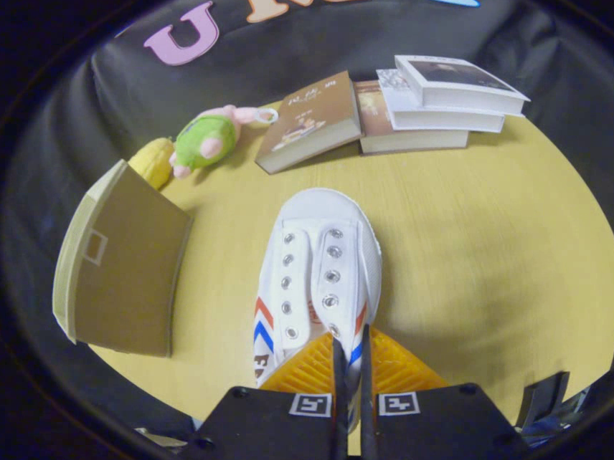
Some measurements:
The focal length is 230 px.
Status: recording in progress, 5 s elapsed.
### How far is the brown book at 310,122 from me, looking through this camera? Reply in plain English.
31.2 cm.

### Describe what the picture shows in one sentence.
A gripper with orange fingers is at a white lace-less canvas shoe on a light wooden table, with books, a plush toy and a brown box around it.

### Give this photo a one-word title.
Sneaker

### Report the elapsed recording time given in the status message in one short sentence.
The elapsed recording time is 5 s.

### Give an estimate of the distance between the brown book at 310,122 and pixel 178,150. Reply in plain English.
Just about 26.7 cm.

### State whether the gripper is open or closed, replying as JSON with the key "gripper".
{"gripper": "closed"}

### Find the depth of pixel 390,375. Reply in plain English.
Roughly 8.3 cm.

### Estimate how far from the lens the white canvas shoe at 318,261 is. Reply in plain English.
Close to 15.5 cm.

